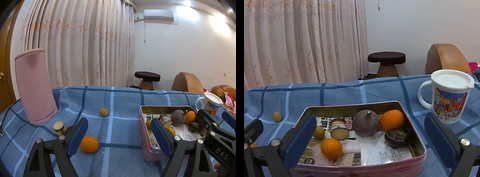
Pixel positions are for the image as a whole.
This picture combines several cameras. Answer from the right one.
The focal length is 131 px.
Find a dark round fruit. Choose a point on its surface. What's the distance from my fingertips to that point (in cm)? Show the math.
Where the fingertips would meet: at (370, 113), depth ~ 12.9 cm
Dark round fruit: at (366, 123), depth ~ 21.4 cm
Ahead = object depth - fingertip depth = 21.4 - 12.9 = 8.5 cm
Right of the fingertips ~ -0.6 cm
Down from the fingertips ~ 4.1 cm
Straight-line distance = sqrt(ahead**2 + right**2 + down**2) = sqrt(8.5**2 + (-0.6)**2 + 4.1**2) = 9.5 cm
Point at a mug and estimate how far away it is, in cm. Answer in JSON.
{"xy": [450, 96], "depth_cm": 20.8}
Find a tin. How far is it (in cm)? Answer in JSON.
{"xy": [360, 171], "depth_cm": 12.3}
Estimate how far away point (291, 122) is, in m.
0.27
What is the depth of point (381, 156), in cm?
18.3
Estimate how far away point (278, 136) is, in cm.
21.0
